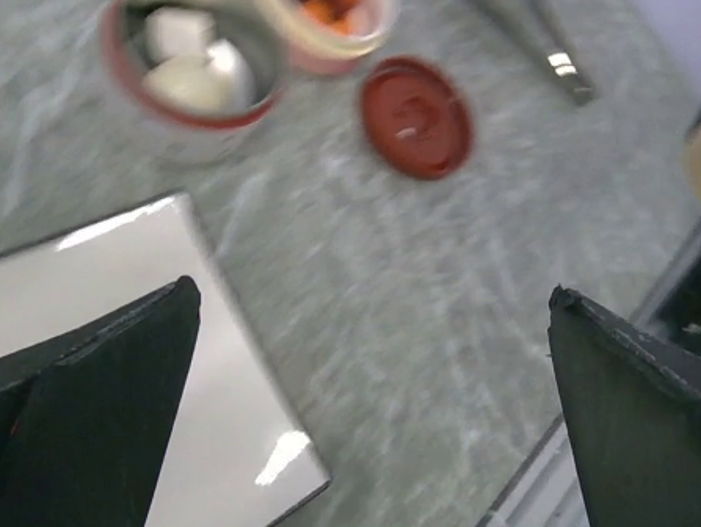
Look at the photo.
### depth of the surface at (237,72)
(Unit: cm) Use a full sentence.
The surface at (237,72) is at a depth of 45.0cm.

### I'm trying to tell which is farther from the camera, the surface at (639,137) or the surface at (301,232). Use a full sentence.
Seen from the camera, of the surface at (639,137) and the surface at (301,232) the further one is the surface at (639,137).

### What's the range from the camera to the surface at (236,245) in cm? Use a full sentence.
The z-distance from the camera to the surface at (236,245) is 44.2cm.

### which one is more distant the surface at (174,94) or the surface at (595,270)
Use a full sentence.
Comparing the surface at (174,94) with the surface at (595,270), the object at greater depth is the surface at (595,270).

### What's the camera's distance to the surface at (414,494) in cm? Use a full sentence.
The surface at (414,494) lies at roughly 45.2cm from the camera.

